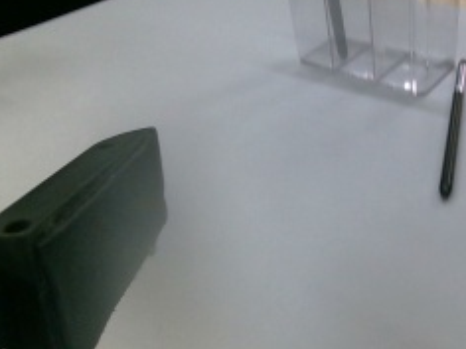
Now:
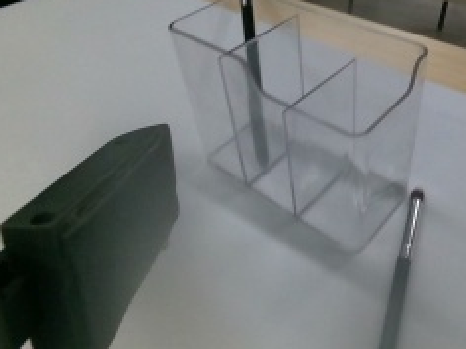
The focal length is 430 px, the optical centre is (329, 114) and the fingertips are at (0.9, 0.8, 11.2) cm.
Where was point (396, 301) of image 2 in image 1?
[456, 114]
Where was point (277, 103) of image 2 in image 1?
out of view
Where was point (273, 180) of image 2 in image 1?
[356, 65]
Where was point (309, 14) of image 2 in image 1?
out of view
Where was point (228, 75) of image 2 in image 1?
out of view
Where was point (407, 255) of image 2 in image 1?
[461, 91]
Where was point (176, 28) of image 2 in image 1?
out of view
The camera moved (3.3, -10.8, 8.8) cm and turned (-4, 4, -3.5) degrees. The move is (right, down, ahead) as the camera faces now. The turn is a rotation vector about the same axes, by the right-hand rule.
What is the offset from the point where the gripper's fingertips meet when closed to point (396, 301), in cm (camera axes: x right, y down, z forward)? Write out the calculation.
In image 1: (456, 114)
Lens distortion: small
Without the rotation = (456, 114) rotated by (4, -4, 3.5) degrees = (425, 91)
Parallax in y = 91 - 301 = -210 px
Pixels from centre = 91 - 114 = -23 px
Depth = (focal length × move down - pixels from centre × move ahead) / parallax = (430 × (-10.8) - (-23) × 8.8) / (-210) = (-4644 - (-202.4)) / (-210) = -4441.6 / (-210) = 21.2 cm
Right of the camera = (x - centre x) × depth / focal length = (396 - 329) × 21.2 / 430 = 3.3 cm
Down from the camera = (y - centre y) × depth / focal length = (301 - 114) × 21.2 / 430 = 9.2 cm
From the fingertips = (right, down, depth) - fingertips = (3.3, 9.2, 21.2) - (0.9, 0.8, 11.2) = (2.4, 8.4, 10.0) cm
Between the fingers? no
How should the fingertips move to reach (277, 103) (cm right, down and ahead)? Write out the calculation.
In image 1: out of view, so can't triangulate
Estimated depth ≈ 19.9 cm
Right of the camera = (x - centre x) × depth / focal length = (277 - 329) × 19.9 / 430 = -2.4 cm
Down from the camera = (y - centre y) × depth / focal length = (103 - 114) × 19.9 / 430 = -0.5 cm
From the fingertips = (right, down, depth) - fingertips = (-2.4, -0.5, 19.9) - (0.9, 0.8, 11.2) = (-3.3, -1.3, 8.7) cm
Between the fingers? no
